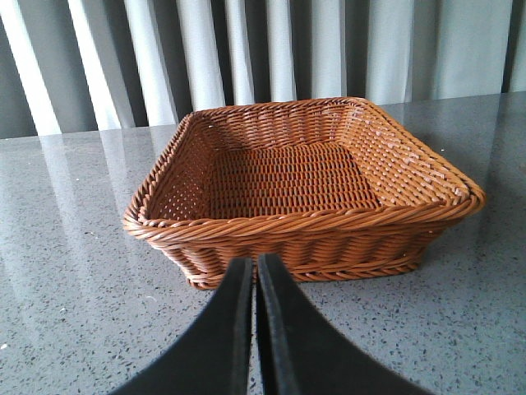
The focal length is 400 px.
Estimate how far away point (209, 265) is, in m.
0.29
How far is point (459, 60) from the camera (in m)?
0.76
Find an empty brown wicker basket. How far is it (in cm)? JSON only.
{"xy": [304, 217], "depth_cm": 25.8}
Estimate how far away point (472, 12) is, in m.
0.72
